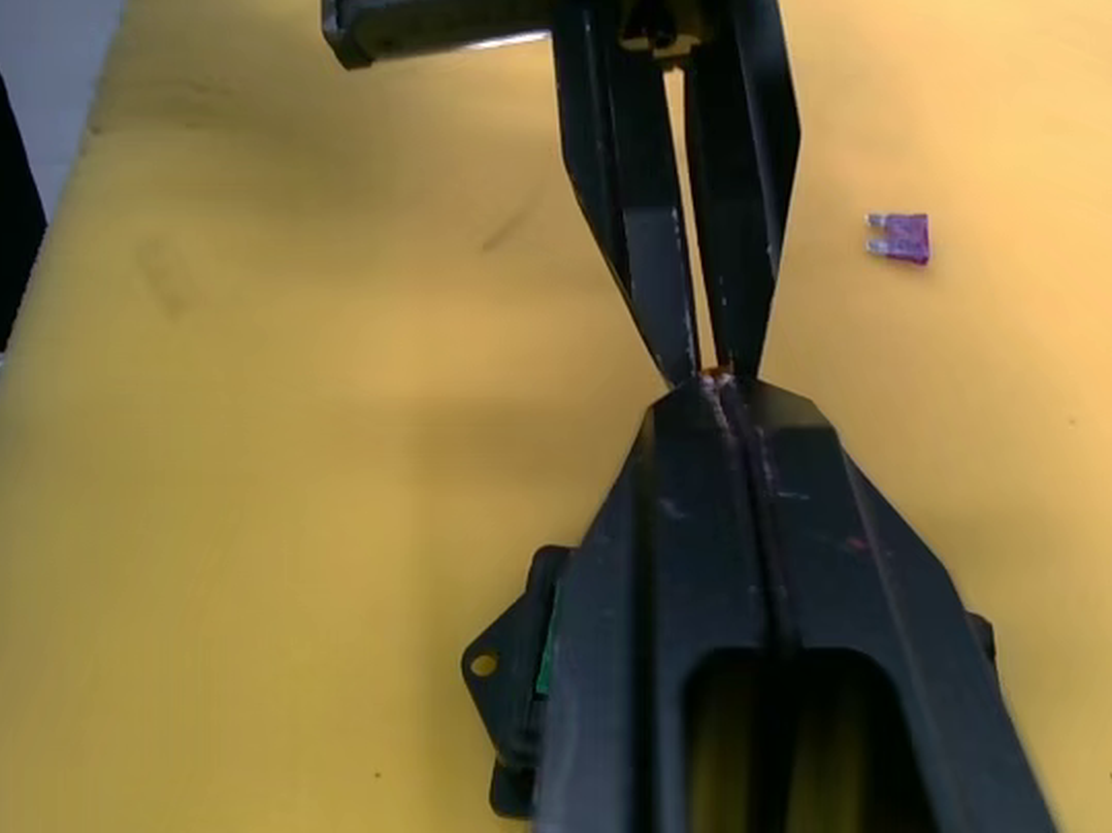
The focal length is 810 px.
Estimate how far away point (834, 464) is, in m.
0.073
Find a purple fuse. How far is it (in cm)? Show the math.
Location: (900, 238)
Endpoints: (867, 239), (929, 239)
Size in pixels = 929 − 867 = 62 px
True size ≈ 1.9 cm
Depth = focal length × true size / size in pixels = 810 × 1.9 / 62 = 24.8 cm
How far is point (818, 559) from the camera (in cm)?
6.5
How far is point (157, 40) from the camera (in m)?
0.249
